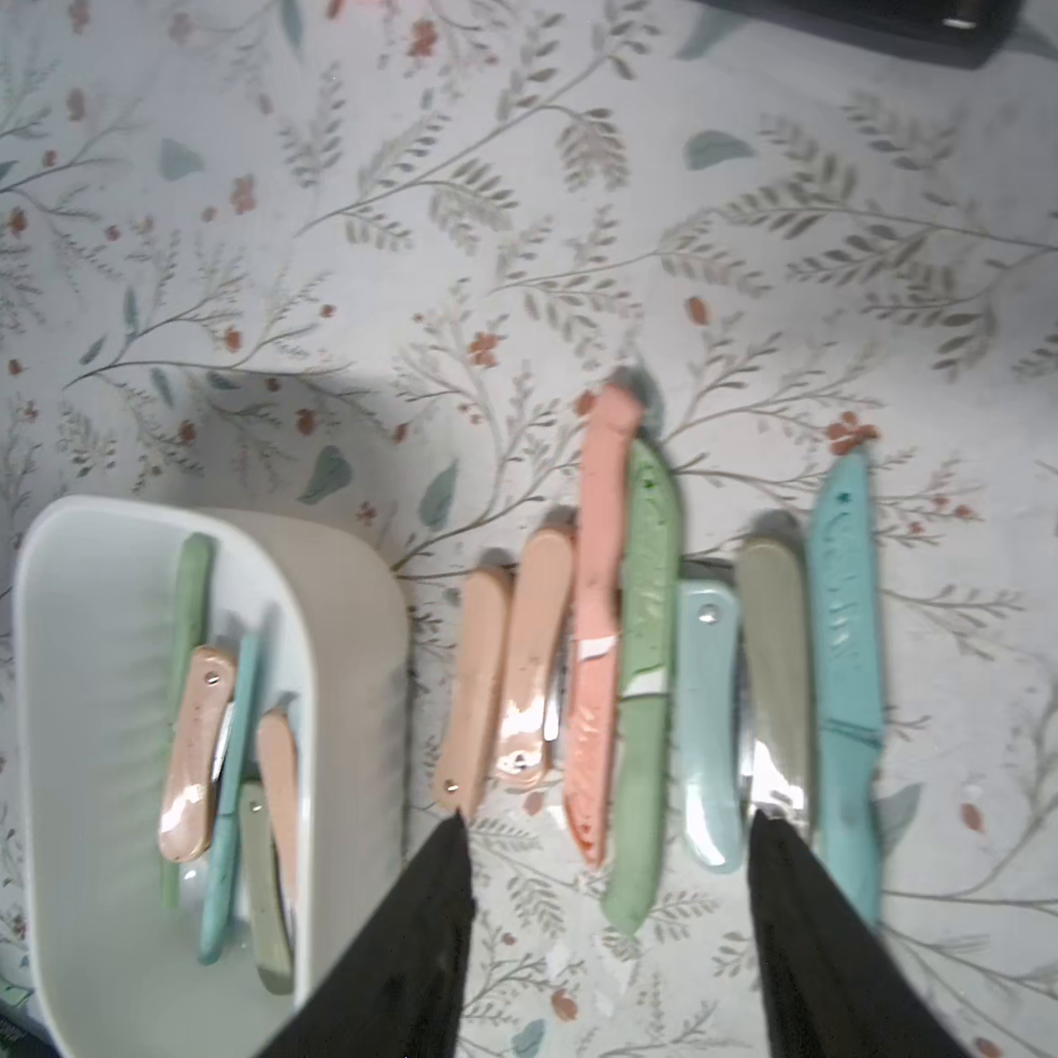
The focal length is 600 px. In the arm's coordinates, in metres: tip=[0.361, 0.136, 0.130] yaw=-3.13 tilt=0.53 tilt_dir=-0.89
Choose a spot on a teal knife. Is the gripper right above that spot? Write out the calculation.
Teal knife: at (839, 540)
Going straight down, the gripper lands at: (742, 650)
Offset right in the image ≈ 0.030 m
Offset up in the image ≈ 0.037 m
Image right, in the arm's axes = (cos(yaw), sin(yaw)) = (cos(-3.13), sin(-3.13)) = (-1.000, -0.012)
Image up, in the arm's axes = (-sin(yaw), cos(yaw)) = (0.012, -1.000)
Move = offset right × image right + offset up × image up = 0.030 × (-1.000, -0.012) + 0.037 × (0.012, -1.000) = (-0.030, -0.037) m
Goal = tip + move = (0.361, 0.136) + (-0.030, -0.037) = (0.331, 0.099) m
Length of the move = √((-0.030)² + (-0.037)²) = 0.048 m
Lined up (within 0.02 m)? 0.048 ≥ 0.02, so no
